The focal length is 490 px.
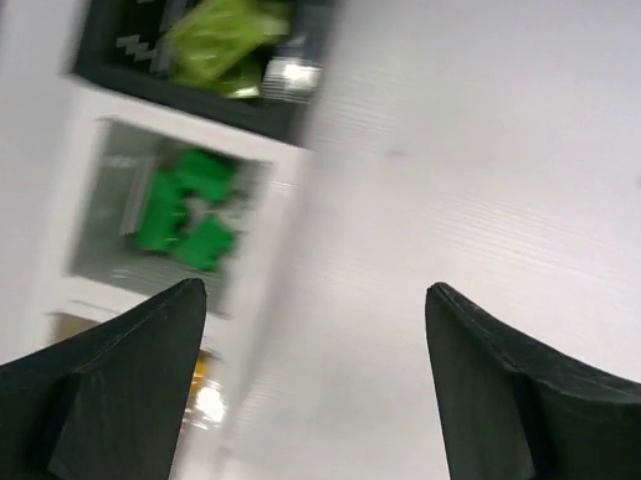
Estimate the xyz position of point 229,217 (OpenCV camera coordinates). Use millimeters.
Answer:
(-60, -15, 320)

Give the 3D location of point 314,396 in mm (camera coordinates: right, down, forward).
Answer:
(-4, 116, 362)

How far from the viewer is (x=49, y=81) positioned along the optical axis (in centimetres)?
33.6

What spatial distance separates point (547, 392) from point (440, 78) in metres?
0.310

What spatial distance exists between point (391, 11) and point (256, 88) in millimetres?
122

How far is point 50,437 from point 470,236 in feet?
1.051

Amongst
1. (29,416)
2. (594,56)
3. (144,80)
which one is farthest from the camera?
(594,56)

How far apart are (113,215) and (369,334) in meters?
0.197

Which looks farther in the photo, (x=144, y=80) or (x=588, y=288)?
(x=588, y=288)

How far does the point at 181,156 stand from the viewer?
0.932 ft

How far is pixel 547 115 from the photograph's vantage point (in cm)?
34.4

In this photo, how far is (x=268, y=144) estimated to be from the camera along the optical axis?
216 mm

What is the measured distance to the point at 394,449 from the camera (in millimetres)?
367

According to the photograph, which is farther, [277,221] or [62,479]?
[277,221]

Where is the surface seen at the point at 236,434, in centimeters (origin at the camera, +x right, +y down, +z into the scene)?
(-6.2, 14.5, 36.4)

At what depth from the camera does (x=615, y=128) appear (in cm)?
34.6

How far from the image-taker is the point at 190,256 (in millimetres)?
288

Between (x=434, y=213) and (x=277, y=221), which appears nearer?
(x=277, y=221)

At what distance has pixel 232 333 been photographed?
224mm

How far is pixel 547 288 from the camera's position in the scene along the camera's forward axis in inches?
14.06

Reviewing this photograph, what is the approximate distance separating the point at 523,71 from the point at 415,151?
0.317 feet

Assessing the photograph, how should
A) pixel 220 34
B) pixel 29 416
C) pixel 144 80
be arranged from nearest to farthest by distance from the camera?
pixel 29 416
pixel 144 80
pixel 220 34

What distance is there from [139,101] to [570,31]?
300mm
